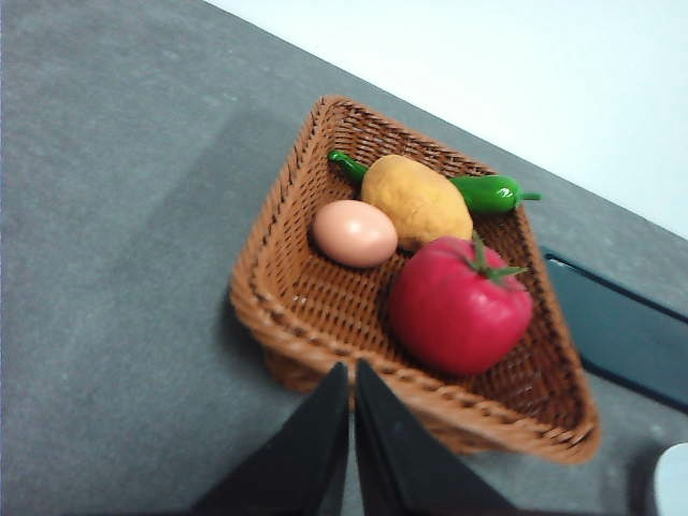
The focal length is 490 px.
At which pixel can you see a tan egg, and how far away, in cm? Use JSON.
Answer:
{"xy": [355, 232], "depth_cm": 31.2}

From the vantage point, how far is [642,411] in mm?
391

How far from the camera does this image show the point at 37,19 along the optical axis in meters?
0.418

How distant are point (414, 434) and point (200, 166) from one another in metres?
0.322

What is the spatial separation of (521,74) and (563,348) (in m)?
0.517

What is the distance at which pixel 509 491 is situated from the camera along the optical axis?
0.894ft

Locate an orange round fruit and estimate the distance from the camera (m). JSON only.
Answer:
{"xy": [416, 200], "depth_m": 0.345}

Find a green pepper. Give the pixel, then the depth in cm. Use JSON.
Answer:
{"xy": [489, 192], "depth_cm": 40.0}

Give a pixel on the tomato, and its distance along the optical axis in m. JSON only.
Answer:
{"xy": [461, 307], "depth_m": 0.257}

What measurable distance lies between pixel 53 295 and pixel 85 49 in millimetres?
279

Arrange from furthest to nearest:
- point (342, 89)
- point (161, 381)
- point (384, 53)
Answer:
point (384, 53) > point (342, 89) > point (161, 381)

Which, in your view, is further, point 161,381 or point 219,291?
point 219,291

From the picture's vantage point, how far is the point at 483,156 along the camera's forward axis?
0.683 meters

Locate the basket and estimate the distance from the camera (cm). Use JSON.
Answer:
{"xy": [282, 312], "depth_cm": 20.6}

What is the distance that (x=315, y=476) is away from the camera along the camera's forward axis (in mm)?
76

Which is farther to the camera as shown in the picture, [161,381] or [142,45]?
[142,45]

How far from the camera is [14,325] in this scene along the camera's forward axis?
217mm

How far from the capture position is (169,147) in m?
0.366

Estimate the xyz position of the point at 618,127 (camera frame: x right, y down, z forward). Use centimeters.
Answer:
(39.5, -19.5, 72.8)

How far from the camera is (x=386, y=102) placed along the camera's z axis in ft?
2.193

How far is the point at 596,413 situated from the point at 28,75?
0.429 meters

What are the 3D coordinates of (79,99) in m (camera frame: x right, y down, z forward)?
(-0.200, -0.117, 0.360)
